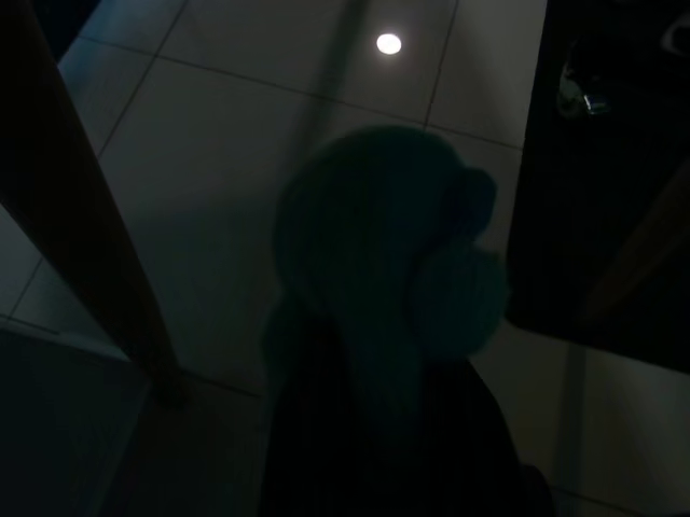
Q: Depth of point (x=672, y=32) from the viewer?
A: 909 millimeters.
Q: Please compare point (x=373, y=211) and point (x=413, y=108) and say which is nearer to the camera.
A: Point (x=373, y=211).
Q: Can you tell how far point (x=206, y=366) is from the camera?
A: 658 millimeters.
